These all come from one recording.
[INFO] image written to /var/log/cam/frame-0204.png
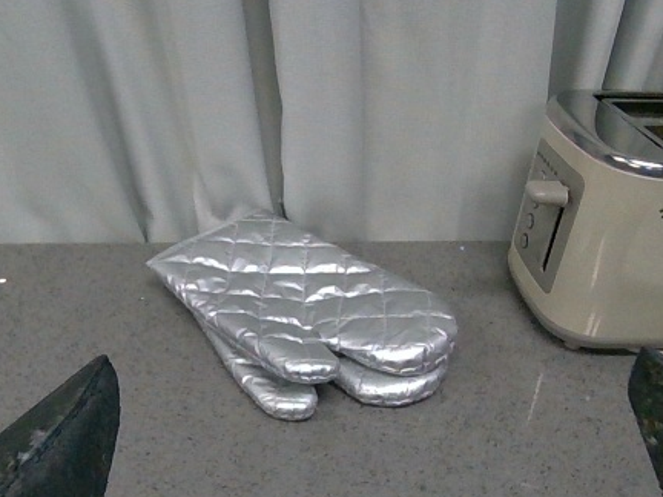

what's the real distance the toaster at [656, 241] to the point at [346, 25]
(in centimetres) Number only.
30.9
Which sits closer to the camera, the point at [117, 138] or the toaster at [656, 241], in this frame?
toaster at [656, 241]
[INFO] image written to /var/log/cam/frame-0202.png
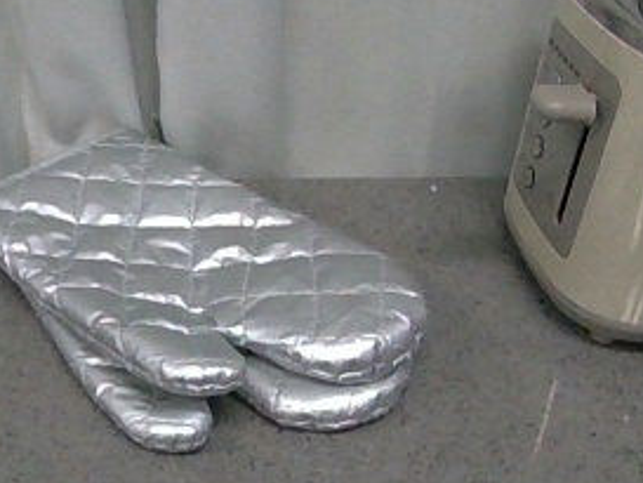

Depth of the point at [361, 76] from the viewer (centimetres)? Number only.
65.9
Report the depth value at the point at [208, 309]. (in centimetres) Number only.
50.9
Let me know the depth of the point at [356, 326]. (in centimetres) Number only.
48.5
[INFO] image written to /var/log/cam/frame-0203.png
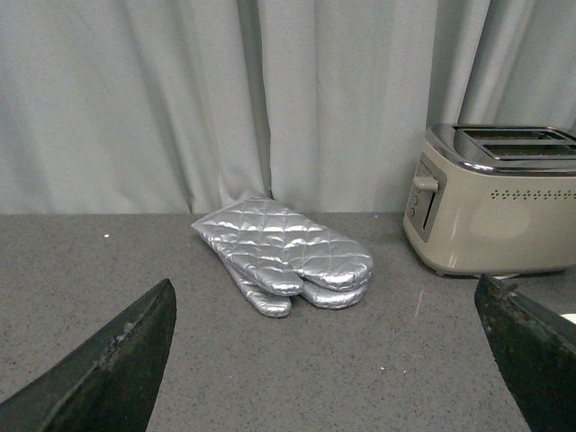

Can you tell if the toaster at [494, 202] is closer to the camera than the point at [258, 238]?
Yes
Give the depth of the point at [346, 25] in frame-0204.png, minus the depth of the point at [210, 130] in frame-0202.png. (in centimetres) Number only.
-10.2
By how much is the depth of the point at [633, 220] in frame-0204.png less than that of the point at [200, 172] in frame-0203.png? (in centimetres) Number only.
18.0
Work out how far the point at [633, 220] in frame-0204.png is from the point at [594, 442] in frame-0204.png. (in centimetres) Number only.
16.7
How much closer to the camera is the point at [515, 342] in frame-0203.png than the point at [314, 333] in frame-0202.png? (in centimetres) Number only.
39.9
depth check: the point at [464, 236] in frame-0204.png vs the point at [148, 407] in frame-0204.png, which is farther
point at [464, 236] in frame-0204.png
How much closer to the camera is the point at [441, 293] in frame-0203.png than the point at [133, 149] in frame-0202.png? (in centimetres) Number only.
11.1
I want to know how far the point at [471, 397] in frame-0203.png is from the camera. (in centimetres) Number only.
37.4
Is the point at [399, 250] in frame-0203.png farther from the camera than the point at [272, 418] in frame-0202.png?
Yes
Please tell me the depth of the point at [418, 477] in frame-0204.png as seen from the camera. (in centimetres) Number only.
42.2
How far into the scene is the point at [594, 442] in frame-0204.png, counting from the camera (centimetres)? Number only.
45.6
